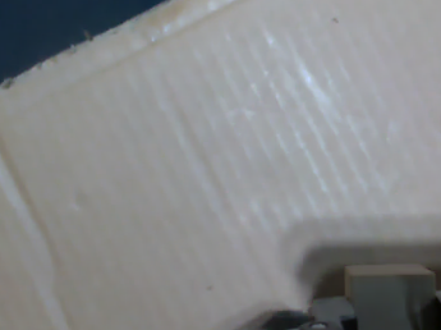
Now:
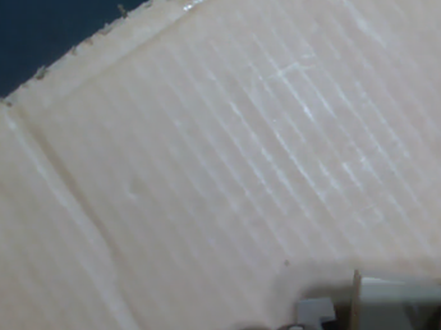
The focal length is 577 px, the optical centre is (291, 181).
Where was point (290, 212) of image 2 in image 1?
[219, 243]
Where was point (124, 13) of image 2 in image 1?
[90, 37]
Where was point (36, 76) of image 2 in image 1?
[3, 84]
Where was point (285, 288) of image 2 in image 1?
[204, 310]
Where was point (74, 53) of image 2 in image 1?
[40, 68]
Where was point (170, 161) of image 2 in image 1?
[116, 181]
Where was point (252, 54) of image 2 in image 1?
[204, 92]
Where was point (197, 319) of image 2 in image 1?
[121, 326]
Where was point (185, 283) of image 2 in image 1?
[115, 293]
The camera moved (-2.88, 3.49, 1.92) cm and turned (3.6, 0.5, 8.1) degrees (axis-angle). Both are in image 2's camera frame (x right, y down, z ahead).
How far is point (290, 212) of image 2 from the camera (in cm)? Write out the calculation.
In image 1: (219, 243)
Lens distortion: small
Without the rotation = (219, 243) rotated by (-3.6, -0.5, -8.1) degrees = (225, 290)
Disparity in y = 290 - 212 = 78 px
Pixels from centre = 290 - 181 = 109 px
Depth = (focal length * move down - pixels from centre * move ahead) / disparity = (577 * 3.49 - 109 * 1.92) / 78 = (2013.73 - 209.28) / 78 = 1804.45 / 78 = 23.1 cm
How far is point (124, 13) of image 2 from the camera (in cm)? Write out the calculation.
In image 1: (90, 37)
Lens distortion: small
Without the rotation = (90, 37) rotated by (-3.6, -0.5, -8.1) degrees = (71, 104)
Disparity in y = 104 - 13 = 91 px
Pixels from centre = 104 - 181 = -77 px
Depth = (focal length * move down - pixels from centre * move ahead) / disparity = (577 * 3.49 - (-77) * 1.92) / 91 = (2013.73 - (-147.84)) / 91 = 2161.57 / 91 = 23.8 cm
